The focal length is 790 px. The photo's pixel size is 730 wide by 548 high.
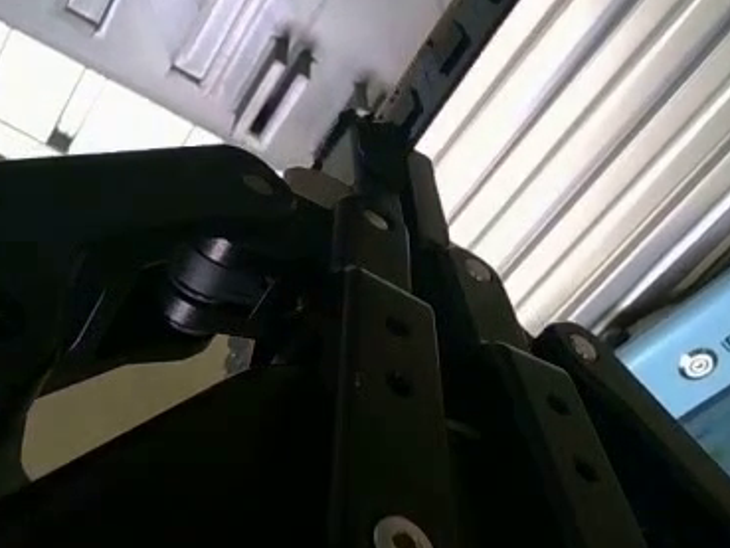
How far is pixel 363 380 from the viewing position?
80 millimetres

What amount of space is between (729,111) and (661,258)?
75 millimetres

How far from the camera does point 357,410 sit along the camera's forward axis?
3.00 inches

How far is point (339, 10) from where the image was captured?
288 millimetres

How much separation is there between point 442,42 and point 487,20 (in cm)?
1.3

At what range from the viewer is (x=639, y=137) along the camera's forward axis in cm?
33.2

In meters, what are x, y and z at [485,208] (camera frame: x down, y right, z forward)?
(-0.029, 0.053, 0.348)

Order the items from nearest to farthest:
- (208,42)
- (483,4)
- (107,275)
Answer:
(107,275) < (483,4) < (208,42)

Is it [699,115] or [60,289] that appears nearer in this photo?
[60,289]

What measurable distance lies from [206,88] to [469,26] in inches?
6.63

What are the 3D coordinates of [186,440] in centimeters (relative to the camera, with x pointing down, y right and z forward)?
(1.6, -1.7, 7.6)

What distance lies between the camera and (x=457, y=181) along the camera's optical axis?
34.0 centimetres

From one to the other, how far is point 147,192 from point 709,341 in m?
0.31

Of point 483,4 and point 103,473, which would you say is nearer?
point 103,473

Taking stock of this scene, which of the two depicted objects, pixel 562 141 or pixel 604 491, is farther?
pixel 562 141

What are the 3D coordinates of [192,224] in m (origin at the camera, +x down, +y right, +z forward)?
(-0.006, -0.021, 0.096)

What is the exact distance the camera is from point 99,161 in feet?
0.32

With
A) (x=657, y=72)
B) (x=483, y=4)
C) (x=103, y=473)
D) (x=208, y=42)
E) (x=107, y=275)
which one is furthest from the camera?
(x=657, y=72)

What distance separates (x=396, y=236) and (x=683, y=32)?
9.49 inches

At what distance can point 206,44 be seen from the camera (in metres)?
0.28

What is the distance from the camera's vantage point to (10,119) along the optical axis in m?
0.31

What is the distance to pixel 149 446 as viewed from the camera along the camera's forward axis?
0.242ft

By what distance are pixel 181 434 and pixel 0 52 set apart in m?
0.28
